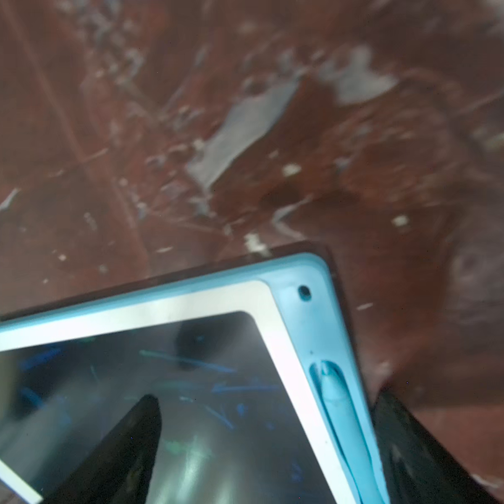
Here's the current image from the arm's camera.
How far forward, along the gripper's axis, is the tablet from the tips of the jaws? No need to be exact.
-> 9 mm
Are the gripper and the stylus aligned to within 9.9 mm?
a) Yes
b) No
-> b
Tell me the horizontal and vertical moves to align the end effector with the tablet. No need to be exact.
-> left by 12 mm; up by 20 mm
